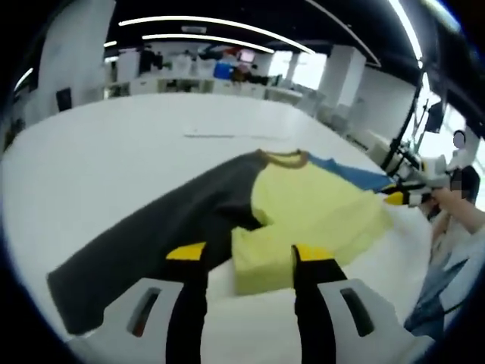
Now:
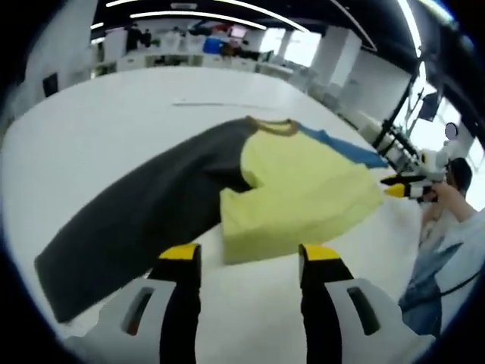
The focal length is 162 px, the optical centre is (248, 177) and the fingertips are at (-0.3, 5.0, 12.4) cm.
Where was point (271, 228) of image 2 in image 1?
[280, 263]
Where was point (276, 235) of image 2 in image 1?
[285, 269]
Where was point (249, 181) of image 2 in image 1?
[260, 219]
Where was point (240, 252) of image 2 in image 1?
[250, 285]
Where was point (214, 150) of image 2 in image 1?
[227, 186]
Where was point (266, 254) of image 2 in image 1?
[274, 286]
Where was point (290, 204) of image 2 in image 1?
[298, 239]
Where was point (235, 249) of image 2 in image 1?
[245, 283]
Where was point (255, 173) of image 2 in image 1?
[265, 211]
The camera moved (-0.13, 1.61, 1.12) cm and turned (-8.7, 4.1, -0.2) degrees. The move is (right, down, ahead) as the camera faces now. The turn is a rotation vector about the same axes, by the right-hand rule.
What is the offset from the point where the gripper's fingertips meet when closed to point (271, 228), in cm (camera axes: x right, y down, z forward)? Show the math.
Match in image 1: (280, 263)
Lens distortion: too large to triangulate
Estimated depth ≈ 15.1 cm
Right of the camera ≈ 2.2 cm
Down from the camera ≈ 5.0 cm
From the fingertips = (right, down, depth) - fingertips = (2.2, 5.0, 15.1) - (-0.3, 5.0, 12.4) = (2.5, 0.0, 2.7) cm
Would closing now pinch that exact spot? no
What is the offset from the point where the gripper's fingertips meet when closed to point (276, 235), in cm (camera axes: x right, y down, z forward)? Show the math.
Match in image 1: (285, 269)
Lens distortion: too large to triangulate
Estimated depth ≈ 15.2 cm
Right of the camera ≈ 2.8 cm
Down from the camera ≈ 5.8 cm
From the fingertips = (right, down, depth) - fingertips = (2.8, 5.8, 15.2) - (-0.3, 5.0, 12.4) = (3.1, 0.8, 2.8) cm
Would closing now pinch that exact spot? no
